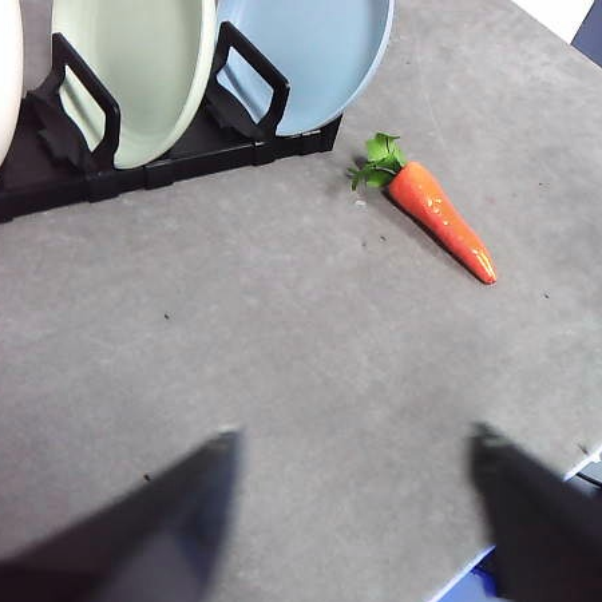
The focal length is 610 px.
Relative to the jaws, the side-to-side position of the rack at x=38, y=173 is 243 millimetres to the left.
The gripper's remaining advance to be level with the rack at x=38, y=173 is 370 millimetres.
